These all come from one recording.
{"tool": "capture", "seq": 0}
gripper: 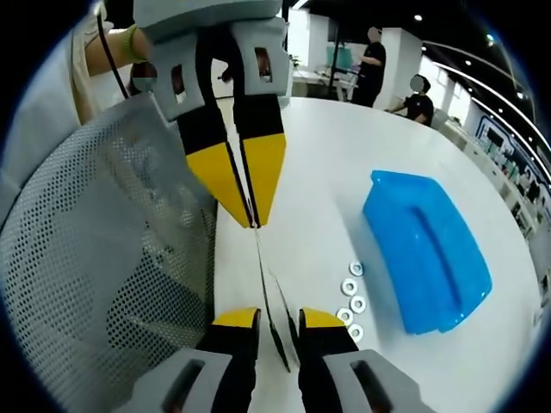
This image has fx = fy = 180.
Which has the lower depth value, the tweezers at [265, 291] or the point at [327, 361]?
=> Looking at the tweezers at [265, 291] and the point at [327, 361], what sits nearer the lens is the point at [327, 361].
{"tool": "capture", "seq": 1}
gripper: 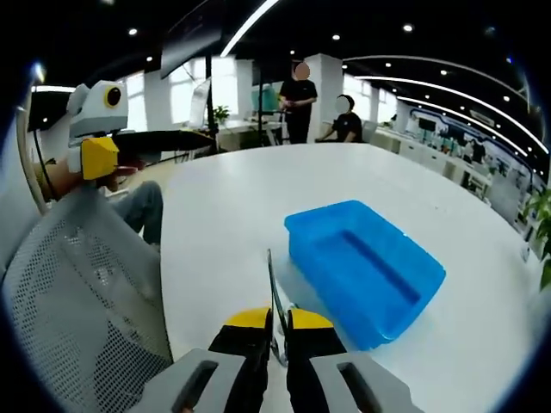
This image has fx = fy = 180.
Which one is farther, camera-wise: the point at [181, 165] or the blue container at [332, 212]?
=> Between the point at [181, 165] and the blue container at [332, 212], the object deeper in the scene is the point at [181, 165].
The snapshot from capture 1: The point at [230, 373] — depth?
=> The depth at the point at [230, 373] is 42mm.
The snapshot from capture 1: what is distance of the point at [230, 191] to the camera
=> From the lens, the point at [230, 191] is about 388mm away.
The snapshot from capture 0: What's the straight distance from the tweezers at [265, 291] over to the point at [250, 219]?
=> The estimated distance from the point at [250, 219] to the tweezers at [265, 291] is 75mm.
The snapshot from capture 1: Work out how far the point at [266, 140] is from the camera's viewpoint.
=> The z-distance from the camera to the point at [266, 140] is 2267mm.
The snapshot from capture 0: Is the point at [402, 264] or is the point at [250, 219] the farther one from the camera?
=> Seen from the camera, of the point at [402, 264] and the point at [250, 219] the further one is the point at [402, 264].
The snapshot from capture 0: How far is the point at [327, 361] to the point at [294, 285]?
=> The point at [327, 361] and the point at [294, 285] sit about 96mm from each other.
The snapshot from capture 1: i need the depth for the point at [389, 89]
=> The depth at the point at [389, 89] is 3851mm.
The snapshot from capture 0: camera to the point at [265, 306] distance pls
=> The point at [265, 306] sits 134mm from the camera.
